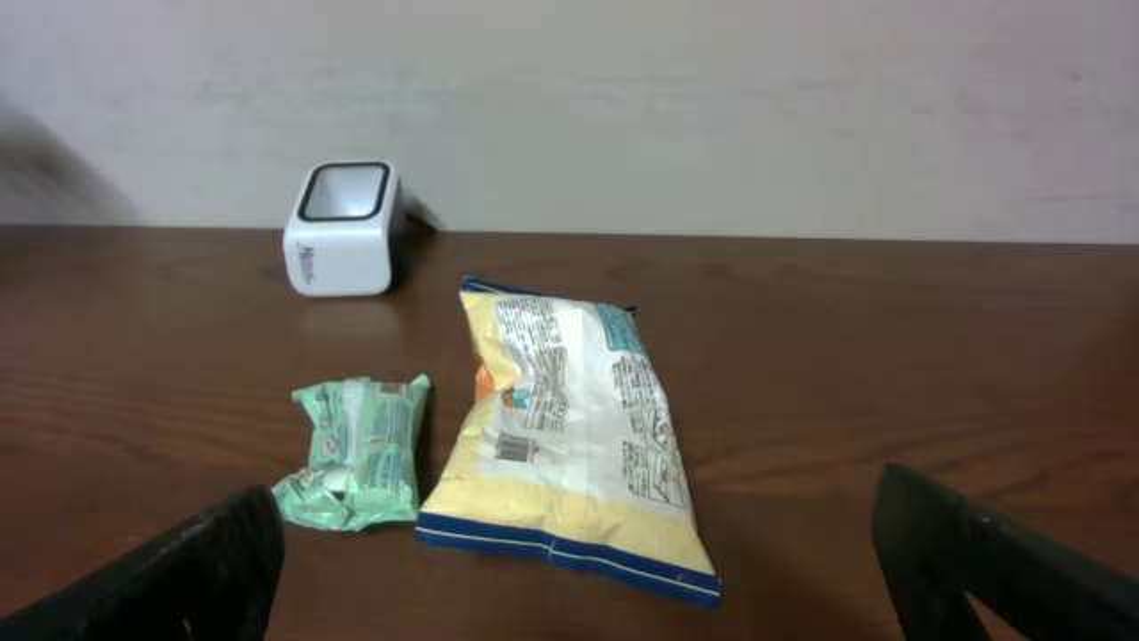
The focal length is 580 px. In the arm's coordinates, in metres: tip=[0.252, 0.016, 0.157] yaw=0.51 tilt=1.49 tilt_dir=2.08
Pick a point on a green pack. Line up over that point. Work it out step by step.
Green pack: at (349, 492)
Spot straight below the gripper: below the picture
Offset right in the picture ≈ -0.105 m
Offset up in the picture ≈ 0.134 m
Picture right, in the arm's axes = (cos(yaw), sin(yaw)) = (cos(0.51), sin(0.51)) = (0.873, 0.488)
Picture up, in the arm's axes = (-sin(yaw), cos(yaw)) = (-0.488, 0.873)
Move = offset right × picture right + offset up × picture up = -0.105 × (0.873, 0.488) + 0.134 × (-0.488, 0.873) = (-0.157, 0.066) m
New position = tip + move = (0.252, 0.016) + (-0.157, 0.066) = (0.095, 0.082) m
Length of the move = √((-0.157)² + 0.066²) = 0.170 m
Lined up to begin with (within 0.02 m)? 0.170 ≥ 0.02, so no
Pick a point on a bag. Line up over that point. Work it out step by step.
Bag: at (563, 486)
Spot straight below the gripper: below the picture
Offset right in the picture ≈ -0.001 m
Offset up in the picture ≈ 0.114 m
Picture right, in the arm's axes = (cos(yaw), sin(yaw)) = (cos(0.51), sin(0.51)) = (0.873, 0.488)
Picture up, in the arm's axes = (-sin(yaw), cos(yaw)) = (-0.488, 0.873)
Move = offset right × picture right + offset up × picture up = -0.001 × (0.873, 0.488) + 0.114 × (-0.488, 0.873) = (-0.057, 0.099) m
New position = tip + move = (0.252, 0.016) + (-0.057, 0.099) = (0.195, 0.115) m
Length of the move = √((-0.057)² + 0.099²) = 0.114 m
Lined up to begin with (within 0.02 m)? 0.114 ≥ 0.02, so no
